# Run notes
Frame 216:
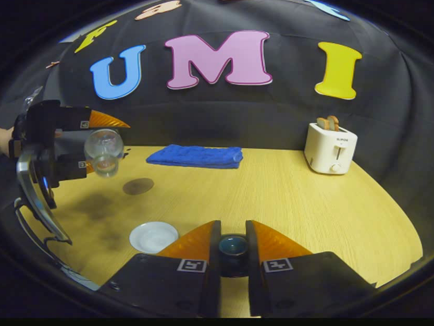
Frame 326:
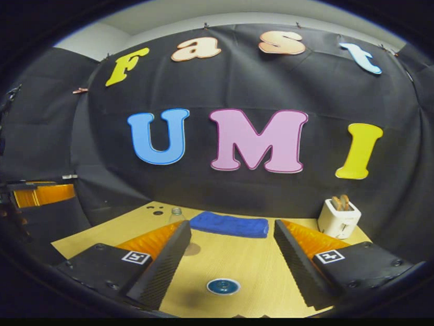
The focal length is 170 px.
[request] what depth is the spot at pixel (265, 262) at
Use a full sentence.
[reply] The range from the camera to the spot at pixel (265, 262) is 19.3 inches.
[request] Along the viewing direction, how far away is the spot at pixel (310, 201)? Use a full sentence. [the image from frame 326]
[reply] The spot at pixel (310, 201) has a depth from the camera of 26.5 inches.
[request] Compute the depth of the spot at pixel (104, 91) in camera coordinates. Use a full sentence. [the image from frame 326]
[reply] From the lens, the spot at pixel (104, 91) is about 31.4 inches away.
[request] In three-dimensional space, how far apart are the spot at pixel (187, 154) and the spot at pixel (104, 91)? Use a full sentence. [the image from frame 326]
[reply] As the crow flies, the spot at pixel (187, 154) to the spot at pixel (104, 91) is 30.1 inches.
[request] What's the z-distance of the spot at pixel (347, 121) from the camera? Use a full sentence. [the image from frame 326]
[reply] From the lens, the spot at pixel (347, 121) is about 21.8 inches away.
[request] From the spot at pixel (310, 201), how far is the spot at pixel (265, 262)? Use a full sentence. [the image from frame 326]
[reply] The spot at pixel (310, 201) and the spot at pixel (265, 262) sit about 15.2 inches from each other.
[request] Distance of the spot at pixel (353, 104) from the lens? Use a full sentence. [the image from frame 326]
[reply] Measured from the camera, the spot at pixel (353, 104) is 20.7 inches away.
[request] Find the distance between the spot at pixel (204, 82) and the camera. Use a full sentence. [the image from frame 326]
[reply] In camera coordinates, the spot at pixel (204, 82) has a depth of 26.6 inches.
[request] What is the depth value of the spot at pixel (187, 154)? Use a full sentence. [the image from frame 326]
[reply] The estimated depth of the spot at pixel (187, 154) from the camera is 30.1 inches.
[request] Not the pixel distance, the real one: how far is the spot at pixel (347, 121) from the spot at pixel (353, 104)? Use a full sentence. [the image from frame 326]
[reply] The direct distance between the spot at pixel (347, 121) and the spot at pixel (353, 104) works out to 4.2 inches.
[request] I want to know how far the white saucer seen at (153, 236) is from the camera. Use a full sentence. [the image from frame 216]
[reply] The depth of the white saucer seen at (153, 236) is 11.3 inches.
